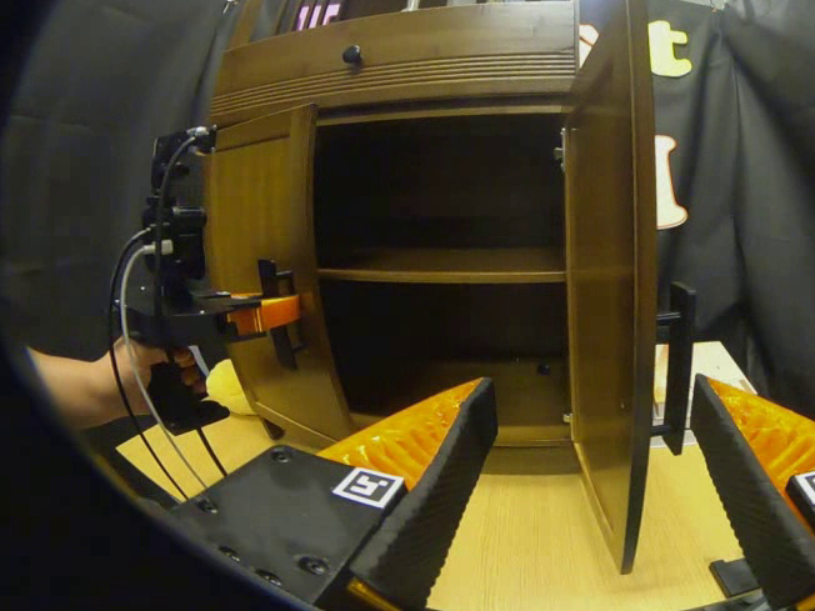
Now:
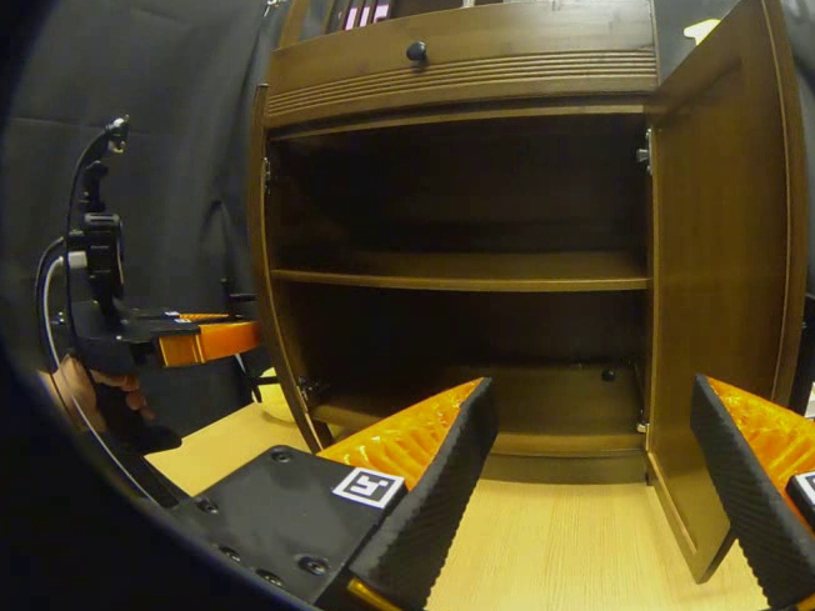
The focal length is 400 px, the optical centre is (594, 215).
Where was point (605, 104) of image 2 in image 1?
[524, 105]
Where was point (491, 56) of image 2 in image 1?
[421, 59]
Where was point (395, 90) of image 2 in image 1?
[332, 91]
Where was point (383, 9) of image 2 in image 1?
[334, 8]
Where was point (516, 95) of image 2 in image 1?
[441, 97]
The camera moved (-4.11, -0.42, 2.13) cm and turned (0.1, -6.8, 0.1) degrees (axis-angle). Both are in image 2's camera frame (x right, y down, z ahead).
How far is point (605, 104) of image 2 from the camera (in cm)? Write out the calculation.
Same point in image 1: (524, 105)
Lens distortion: too large to triangulate
Depth: about 43.3 cm
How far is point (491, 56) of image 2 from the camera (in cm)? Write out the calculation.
Same point in image 1: (421, 59)
Lens distortion: too large to triangulate
Depth: about 43.1 cm
